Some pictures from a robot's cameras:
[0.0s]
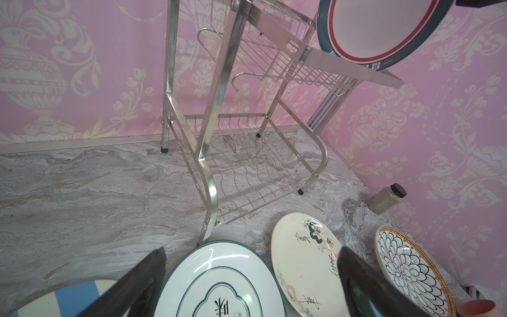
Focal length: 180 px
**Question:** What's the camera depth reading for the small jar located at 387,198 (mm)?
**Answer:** Estimated at 558 millimeters.

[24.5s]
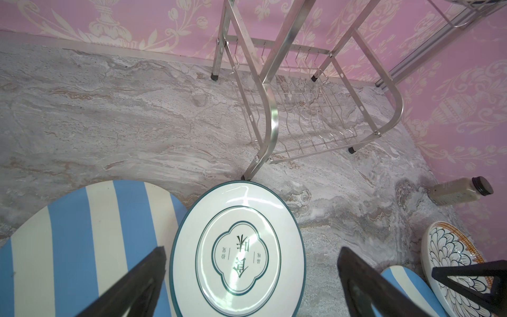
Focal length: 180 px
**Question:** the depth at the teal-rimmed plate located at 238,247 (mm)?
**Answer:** Approximately 272 millimeters.

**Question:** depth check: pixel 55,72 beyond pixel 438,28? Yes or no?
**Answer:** No

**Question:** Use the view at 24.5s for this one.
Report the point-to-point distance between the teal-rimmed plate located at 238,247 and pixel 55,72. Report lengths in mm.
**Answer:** Straight line: 386 millimeters.

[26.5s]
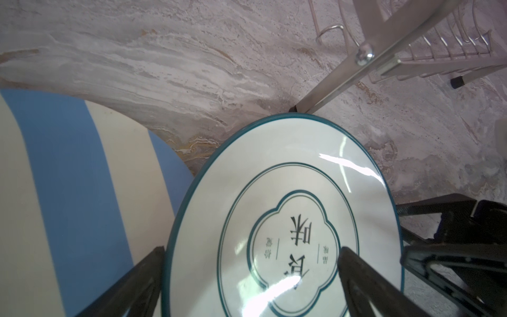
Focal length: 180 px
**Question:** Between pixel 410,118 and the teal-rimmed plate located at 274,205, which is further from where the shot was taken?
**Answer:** Pixel 410,118 is further away.

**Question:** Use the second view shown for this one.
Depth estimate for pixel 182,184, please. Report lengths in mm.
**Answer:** Roughly 284 millimeters.

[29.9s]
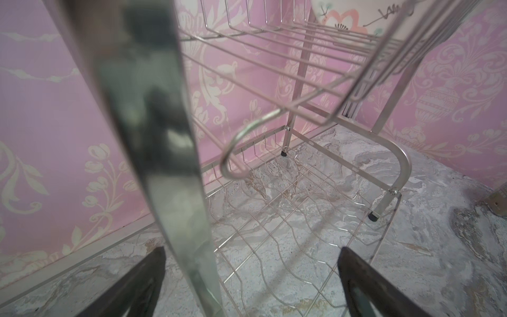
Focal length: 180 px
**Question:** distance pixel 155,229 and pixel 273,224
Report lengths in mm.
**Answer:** Roughly 208 millimeters in a straight line.

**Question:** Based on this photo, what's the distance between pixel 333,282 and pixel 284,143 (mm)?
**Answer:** 275 millimeters

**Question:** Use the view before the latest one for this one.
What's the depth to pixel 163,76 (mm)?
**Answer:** Looks like 138 millimeters.

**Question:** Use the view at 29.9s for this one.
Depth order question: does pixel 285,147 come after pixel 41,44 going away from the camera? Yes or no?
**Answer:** Yes

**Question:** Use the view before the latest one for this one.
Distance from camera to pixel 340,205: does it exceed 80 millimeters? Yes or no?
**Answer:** Yes

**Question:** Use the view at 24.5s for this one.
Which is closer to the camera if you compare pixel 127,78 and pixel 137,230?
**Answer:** The nearer one is pixel 137,230.

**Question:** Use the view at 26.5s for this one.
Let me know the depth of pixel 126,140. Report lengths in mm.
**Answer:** That's 116 millimeters.

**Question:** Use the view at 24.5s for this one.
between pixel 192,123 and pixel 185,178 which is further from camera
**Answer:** Looks like pixel 192,123.

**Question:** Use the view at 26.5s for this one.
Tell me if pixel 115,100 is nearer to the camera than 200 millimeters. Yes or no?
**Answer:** Yes

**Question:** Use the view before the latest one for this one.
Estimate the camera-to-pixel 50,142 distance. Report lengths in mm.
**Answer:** Close to 106 millimeters.

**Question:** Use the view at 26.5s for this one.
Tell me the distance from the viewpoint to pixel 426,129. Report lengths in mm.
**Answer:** About 242 millimeters.

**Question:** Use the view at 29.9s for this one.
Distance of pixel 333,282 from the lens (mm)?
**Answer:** Approximately 267 millimeters.

